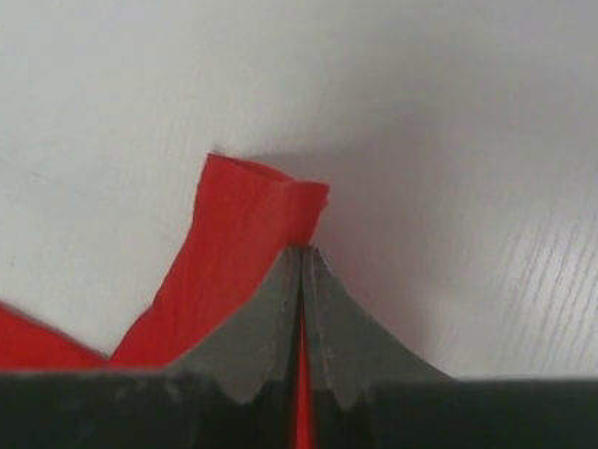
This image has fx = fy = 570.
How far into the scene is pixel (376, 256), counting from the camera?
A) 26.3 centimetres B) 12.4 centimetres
A

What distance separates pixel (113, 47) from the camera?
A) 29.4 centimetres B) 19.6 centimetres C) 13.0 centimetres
A

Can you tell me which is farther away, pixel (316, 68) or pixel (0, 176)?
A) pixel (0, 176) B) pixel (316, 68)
A

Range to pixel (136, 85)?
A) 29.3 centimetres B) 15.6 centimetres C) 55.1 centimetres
A

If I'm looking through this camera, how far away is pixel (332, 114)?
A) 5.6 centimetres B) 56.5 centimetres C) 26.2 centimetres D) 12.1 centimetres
C

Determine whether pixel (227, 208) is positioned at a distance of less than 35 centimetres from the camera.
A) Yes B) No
A

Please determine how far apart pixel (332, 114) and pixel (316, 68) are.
2.3 centimetres

